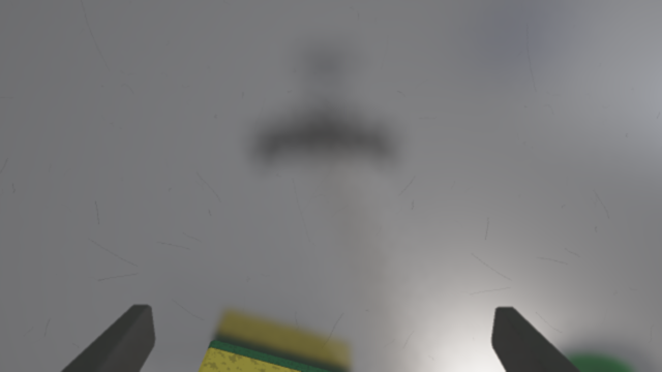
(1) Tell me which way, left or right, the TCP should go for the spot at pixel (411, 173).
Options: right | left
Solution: right
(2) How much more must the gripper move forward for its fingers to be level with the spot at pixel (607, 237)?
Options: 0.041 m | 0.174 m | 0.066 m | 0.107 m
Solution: 0.107 m
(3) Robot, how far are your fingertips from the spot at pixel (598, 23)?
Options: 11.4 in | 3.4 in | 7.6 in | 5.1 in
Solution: 7.6 in
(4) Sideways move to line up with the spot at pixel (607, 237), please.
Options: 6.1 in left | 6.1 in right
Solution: 6.1 in right
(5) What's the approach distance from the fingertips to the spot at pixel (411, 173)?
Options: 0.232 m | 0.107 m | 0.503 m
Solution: 0.107 m
